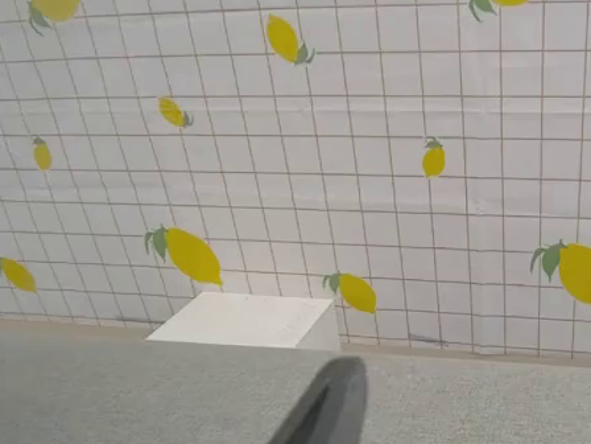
- the small white box seen at 246,320 depth (cm): 98
- viewer distance to the lemon-patterned panel seen at 284,110 (cm): 92
- closer one (the point at 466,312, the point at 164,217): point at 466,312
- depth at the point at 391,394 (cm): 36
- the point at 523,206 depth from viewpoint (cm): 82
- point-to-point distance the small white box seen at 246,320–the lemon-patterned panel seen at 284,110 (cm): 30
- distance from the point at 575,61 to the point at 325,52 (cm): 31
- the point at 81,283 distance to camera (cm): 119
